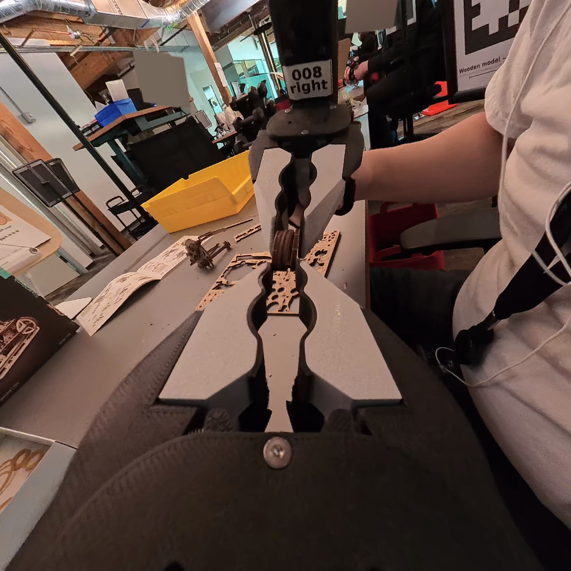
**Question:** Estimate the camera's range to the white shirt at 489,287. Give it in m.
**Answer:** Approx. 0.213 metres

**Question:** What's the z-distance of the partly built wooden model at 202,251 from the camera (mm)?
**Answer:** Approx. 424 millimetres

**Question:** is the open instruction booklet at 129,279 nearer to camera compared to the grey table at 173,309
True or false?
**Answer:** False

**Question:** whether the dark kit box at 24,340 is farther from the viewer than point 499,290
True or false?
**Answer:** True

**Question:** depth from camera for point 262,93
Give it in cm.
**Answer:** Approx. 112.1 centimetres

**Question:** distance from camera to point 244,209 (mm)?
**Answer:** Approx. 634 millimetres

